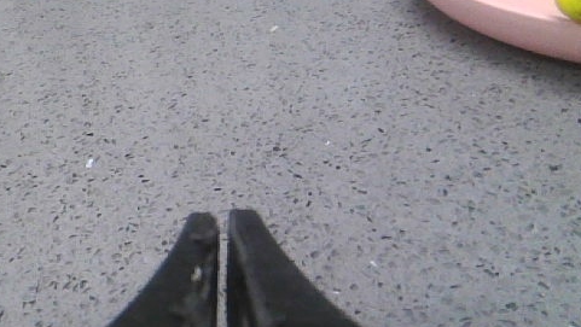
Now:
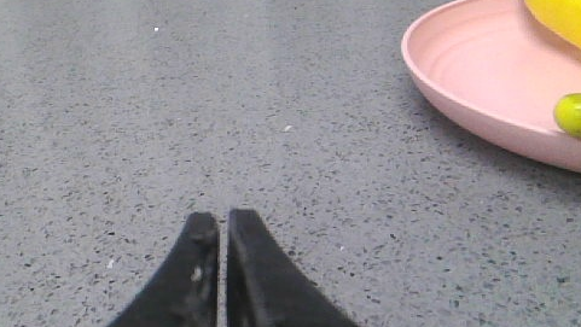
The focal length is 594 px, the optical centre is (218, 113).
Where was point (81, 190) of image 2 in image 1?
[58, 93]
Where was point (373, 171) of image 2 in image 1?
[363, 68]
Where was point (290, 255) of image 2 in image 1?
[275, 150]
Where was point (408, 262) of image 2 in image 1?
[396, 154]
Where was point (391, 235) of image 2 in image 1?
[379, 129]
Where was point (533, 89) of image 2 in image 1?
out of view
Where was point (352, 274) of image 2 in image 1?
[338, 167]
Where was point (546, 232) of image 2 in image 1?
[540, 122]
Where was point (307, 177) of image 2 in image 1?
[293, 76]
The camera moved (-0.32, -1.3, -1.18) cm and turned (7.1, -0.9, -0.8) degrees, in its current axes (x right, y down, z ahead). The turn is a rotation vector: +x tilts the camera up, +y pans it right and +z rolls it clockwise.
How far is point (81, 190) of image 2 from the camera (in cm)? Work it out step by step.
In image 1: (58, 93)
Lens distortion: small
Corrected for the turn = (58, 93) rotated by (-7.1, 0.9, 0.8) degrees = (67, 165)
Parallax in y = 165 - 190 = -25 px
Pixels from centre = 165 - 113 = 52 px
Depth = (focal length * move down - pixels from centre * move ahead) / parallax = (594 * (-1.3) - 52 * (-1.18)) / (-25) = (-772.2 - (-61.36)) / (-25) = -710.84 / (-25) = 28.4 cm
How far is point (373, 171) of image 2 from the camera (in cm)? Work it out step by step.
In image 1: (363, 68)
Lens distortion: small
Corrected for the turn = (363, 68) rotated by (-7.1, 0.9, 0.8) degrees = (373, 144)
Parallax in y = 144 - 171 = -27 px
Pixels from centre = 144 - 113 = 31 px
Depth = (focal length * move down - pixels from centre * move ahead) / parallax = (594 * (-1.3) - 31 * (-1.18)) / (-27) = (-772.2 - (-36.58)) / (-27) = -735.62 / (-27) = 27.2 cm
